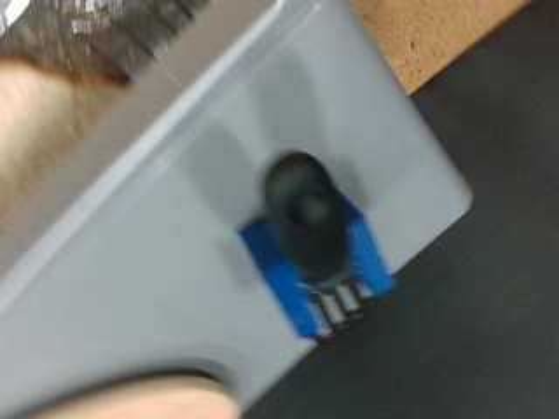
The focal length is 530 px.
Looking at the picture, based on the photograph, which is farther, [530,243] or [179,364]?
[530,243]

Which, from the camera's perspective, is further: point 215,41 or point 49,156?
point 49,156

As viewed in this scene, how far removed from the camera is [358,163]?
253 mm

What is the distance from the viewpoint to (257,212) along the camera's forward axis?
244 millimetres

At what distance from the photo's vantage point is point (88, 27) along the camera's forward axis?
33.9 centimetres

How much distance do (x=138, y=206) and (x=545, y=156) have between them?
39.4 centimetres

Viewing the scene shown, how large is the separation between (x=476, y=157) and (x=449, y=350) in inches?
7.27

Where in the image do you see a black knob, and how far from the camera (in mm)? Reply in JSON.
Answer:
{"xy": [311, 245], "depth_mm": 175}

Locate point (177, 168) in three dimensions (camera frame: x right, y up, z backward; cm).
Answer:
(-4.4, 1.5, -21.2)

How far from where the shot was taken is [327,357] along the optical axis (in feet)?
1.635

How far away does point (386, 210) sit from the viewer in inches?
11.23

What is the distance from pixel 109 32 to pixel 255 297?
7.82 inches

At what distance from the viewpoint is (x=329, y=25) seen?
0.200 m

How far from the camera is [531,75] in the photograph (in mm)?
524

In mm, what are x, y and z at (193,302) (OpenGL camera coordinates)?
(-47, -47, -263)

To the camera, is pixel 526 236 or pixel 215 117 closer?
pixel 215 117

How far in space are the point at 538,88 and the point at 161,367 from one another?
43.2 cm

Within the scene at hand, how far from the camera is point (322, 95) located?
8.61 inches
